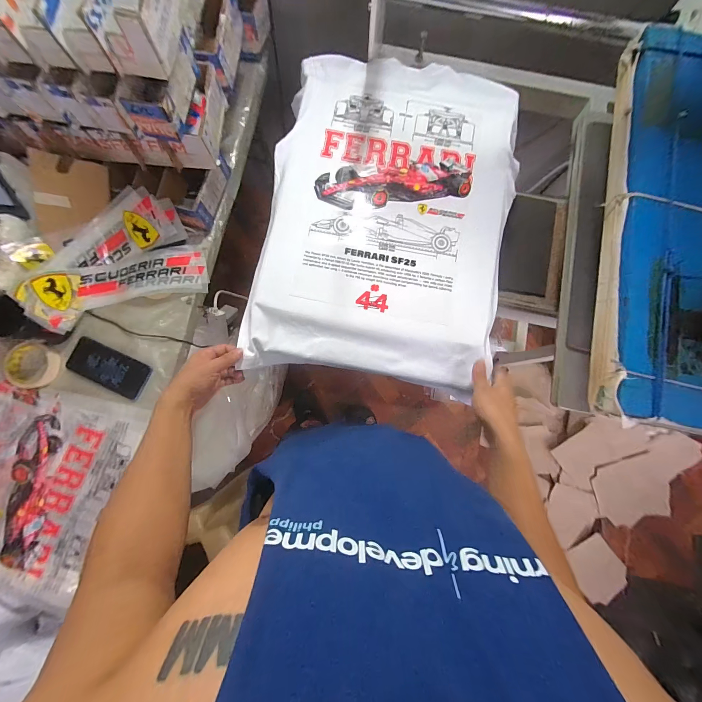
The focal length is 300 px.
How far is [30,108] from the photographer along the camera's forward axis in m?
0.513

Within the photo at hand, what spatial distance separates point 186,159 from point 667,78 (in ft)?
2.735

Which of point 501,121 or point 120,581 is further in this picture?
point 501,121

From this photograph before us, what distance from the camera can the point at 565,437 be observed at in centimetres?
140.6

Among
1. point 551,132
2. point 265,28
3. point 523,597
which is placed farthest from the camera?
point 551,132

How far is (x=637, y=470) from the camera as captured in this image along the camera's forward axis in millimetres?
1401

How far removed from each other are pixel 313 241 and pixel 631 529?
6.412 ft

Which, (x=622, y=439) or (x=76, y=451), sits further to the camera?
(x=622, y=439)

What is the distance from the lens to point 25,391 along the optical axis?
634 mm

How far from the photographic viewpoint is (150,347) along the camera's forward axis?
658 millimetres

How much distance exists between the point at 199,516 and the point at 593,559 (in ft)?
5.627

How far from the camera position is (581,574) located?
1.378m

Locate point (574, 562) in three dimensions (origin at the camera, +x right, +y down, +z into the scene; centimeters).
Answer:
(104.3, 98.7, 139.4)

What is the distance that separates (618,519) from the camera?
4.664 feet

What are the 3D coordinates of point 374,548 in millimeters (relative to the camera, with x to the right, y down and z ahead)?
(17, 143, 217)

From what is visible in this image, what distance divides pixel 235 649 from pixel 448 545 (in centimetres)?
15.6

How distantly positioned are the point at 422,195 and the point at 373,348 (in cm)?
30.9

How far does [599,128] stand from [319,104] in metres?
0.540

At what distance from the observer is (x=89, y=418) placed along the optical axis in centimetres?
64.0

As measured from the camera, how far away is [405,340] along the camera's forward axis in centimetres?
52.9

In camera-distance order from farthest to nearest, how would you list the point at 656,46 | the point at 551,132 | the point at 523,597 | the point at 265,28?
the point at 551,132 > the point at 265,28 > the point at 656,46 > the point at 523,597

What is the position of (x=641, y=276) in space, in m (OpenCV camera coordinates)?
(0.404, -0.104, 0.416)

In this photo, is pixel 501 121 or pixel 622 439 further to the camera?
pixel 622 439
